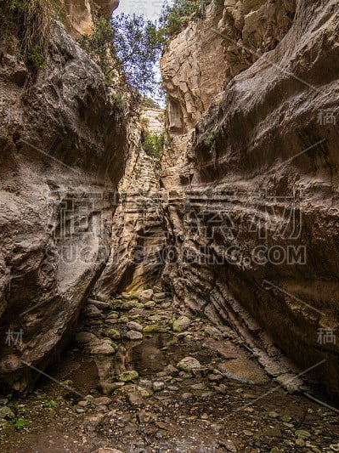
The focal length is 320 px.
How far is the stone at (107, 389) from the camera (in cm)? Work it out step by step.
Edge pixels: (96, 386), (116, 388)
Physical size ~ 34.8 cm
Size in pixels = sqrt((116 - 96)**2 + (388 - 386)**2) = 20 px
Distance from the camera = focal length * physical size / size in pixels = 320 * 34.8 / 20 = 556.8 cm
